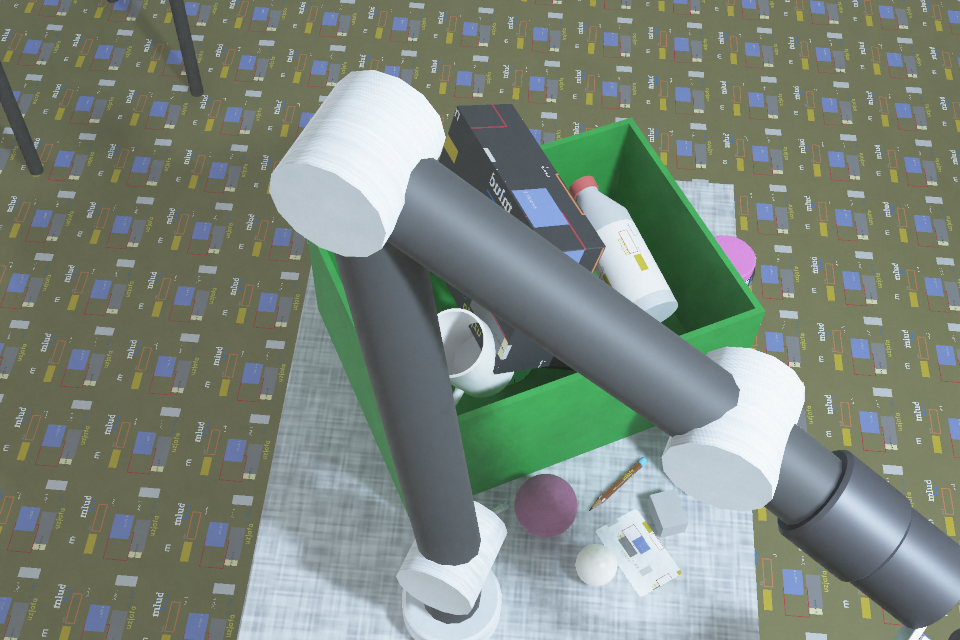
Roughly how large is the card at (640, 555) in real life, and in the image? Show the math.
Real size ≈ 8.3 cm
Edges: (616, 520), (661, 585)
Size in the image = √((661 − 616)² + (585 − 520)²) = 79 px
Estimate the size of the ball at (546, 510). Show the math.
Real size ≈ 6.4 cm
Edges: (546, 474), (546, 537)
Size in the image = 537 − 474 = 63 px
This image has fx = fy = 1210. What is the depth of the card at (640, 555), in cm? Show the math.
Distance = focal length × real size / size in the image = 1210 × 8.3 / 79 = 127.1 cm
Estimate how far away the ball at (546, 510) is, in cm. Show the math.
Distance = focal length × real size / size in the image = 1210 × 6.4 / 63 = 122.9 cm
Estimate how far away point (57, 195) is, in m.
2.454
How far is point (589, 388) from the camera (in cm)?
122.4
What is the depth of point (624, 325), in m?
0.759
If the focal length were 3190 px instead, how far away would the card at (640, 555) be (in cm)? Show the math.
Distance = focal length × real size / size in the image = 3190 × 8.3 / 79 = 335.2 cm
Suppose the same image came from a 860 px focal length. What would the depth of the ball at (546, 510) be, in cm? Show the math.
Distance = focal length × real size / size in the image = 860 × 6.4 / 63 = 87.4 cm
